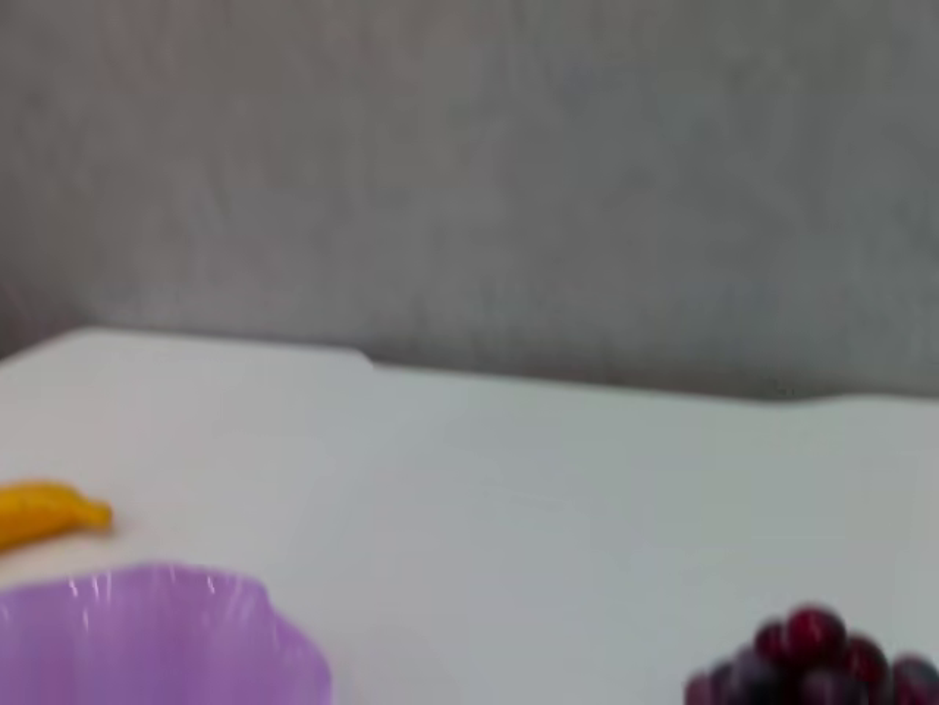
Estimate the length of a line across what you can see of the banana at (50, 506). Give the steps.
Real size ≈ 3.3 cm
Edges: (45, 480), (56, 535)
Apparent size = sqrt((56 - 45)^2 + (535 - 480)^2) = 56 px
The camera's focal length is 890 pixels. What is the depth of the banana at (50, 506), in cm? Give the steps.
Depth = focal length * real size / apparent size = 890 * 3.3 / 56 = 52.4 cm
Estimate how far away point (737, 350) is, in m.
0.561
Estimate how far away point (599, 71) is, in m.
0.519
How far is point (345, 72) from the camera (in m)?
0.614
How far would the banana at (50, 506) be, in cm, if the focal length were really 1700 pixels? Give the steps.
Depth = focal length * real size / apparent size = 1700 * 3.3 / 56 = 100.2 cm
